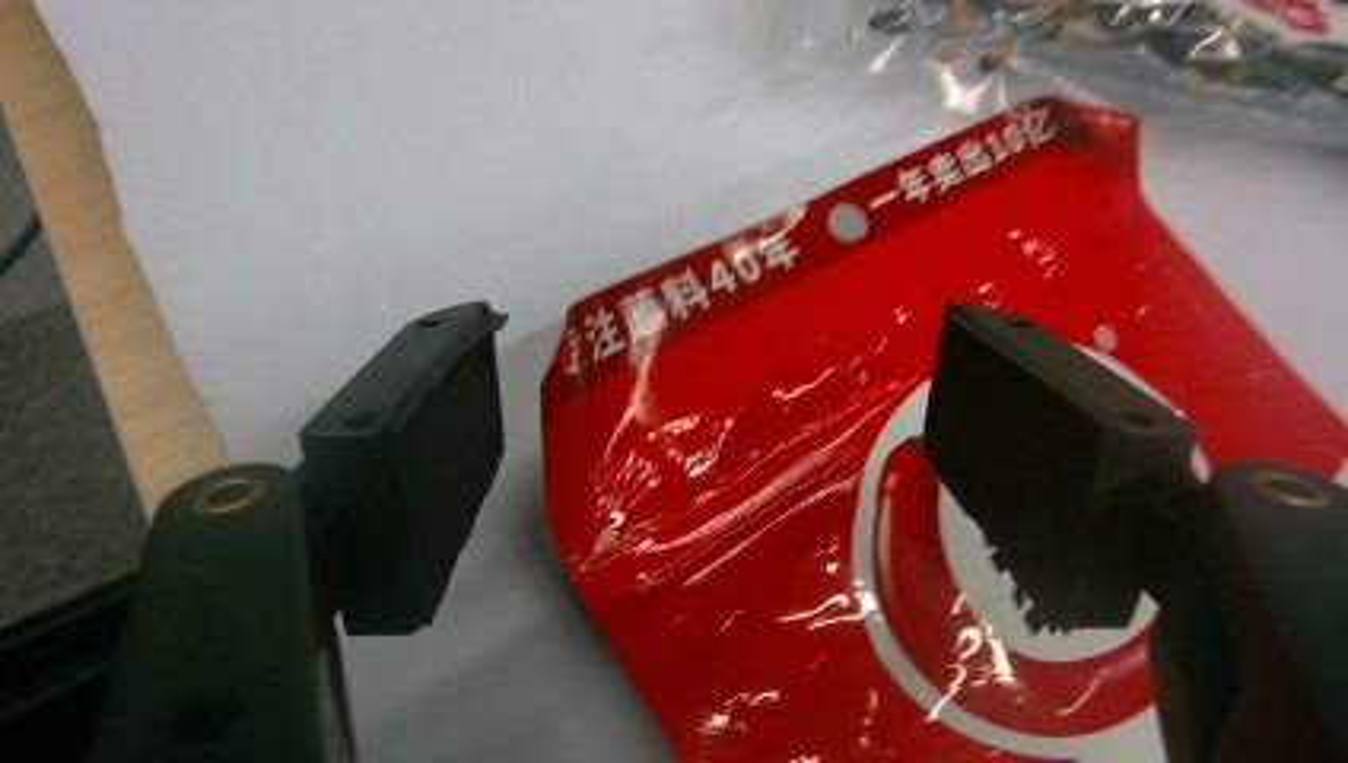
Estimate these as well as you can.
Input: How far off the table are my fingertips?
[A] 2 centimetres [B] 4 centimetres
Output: [A] 2 centimetres
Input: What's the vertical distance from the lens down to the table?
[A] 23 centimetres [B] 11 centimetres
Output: [B] 11 centimetres
